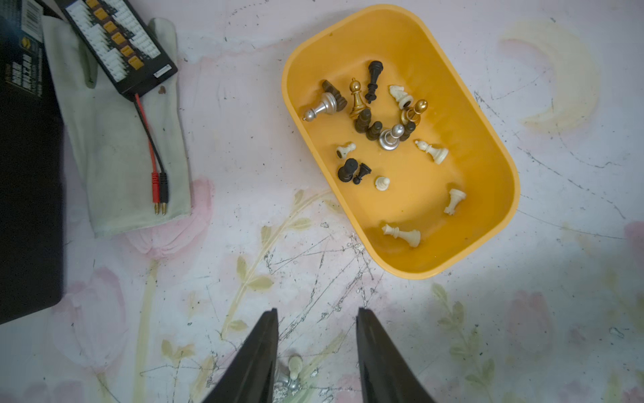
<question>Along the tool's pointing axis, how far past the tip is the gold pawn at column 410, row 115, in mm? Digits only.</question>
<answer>219</answer>
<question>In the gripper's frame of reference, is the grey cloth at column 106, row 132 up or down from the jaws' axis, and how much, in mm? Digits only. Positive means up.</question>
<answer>33</answer>
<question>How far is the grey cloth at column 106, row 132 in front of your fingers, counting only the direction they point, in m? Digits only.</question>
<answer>0.197</answer>
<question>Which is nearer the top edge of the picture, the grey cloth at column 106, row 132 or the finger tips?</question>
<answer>the grey cloth at column 106, row 132</answer>
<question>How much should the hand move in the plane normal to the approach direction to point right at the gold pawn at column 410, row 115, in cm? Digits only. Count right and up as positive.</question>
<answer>(11.1, 4.7)</answer>
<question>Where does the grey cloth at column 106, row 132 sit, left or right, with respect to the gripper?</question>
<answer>left</answer>
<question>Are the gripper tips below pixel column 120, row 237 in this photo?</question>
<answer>yes</answer>
